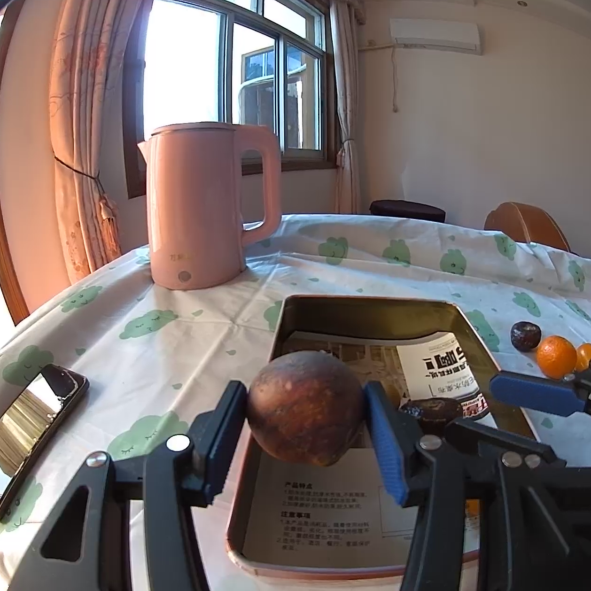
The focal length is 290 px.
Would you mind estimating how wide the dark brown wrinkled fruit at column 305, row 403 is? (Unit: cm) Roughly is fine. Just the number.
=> 4
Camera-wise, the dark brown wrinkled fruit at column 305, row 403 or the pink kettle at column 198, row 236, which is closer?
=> dark brown wrinkled fruit
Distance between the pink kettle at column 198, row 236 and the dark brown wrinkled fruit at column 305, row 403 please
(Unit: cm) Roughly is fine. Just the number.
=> 30
